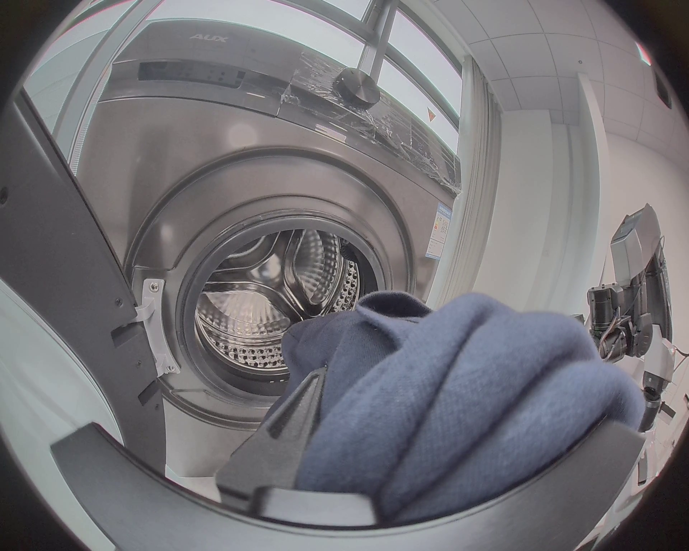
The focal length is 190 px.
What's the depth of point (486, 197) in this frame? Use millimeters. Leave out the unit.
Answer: 1648
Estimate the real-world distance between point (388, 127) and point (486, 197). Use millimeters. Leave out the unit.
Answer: 2181
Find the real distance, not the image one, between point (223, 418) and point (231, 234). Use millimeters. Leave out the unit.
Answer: 299
